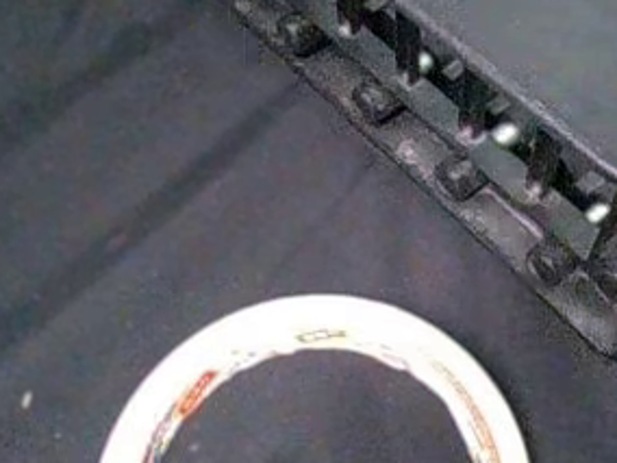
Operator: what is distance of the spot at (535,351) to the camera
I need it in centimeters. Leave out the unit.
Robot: 20.0
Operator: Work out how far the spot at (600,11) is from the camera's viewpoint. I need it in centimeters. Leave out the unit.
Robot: 13.4
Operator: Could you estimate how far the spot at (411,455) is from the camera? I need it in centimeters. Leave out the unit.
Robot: 19.2
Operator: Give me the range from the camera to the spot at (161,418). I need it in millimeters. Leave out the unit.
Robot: 196
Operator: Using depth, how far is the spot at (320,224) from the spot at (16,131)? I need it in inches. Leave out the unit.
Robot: 3.7
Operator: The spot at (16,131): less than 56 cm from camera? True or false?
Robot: true
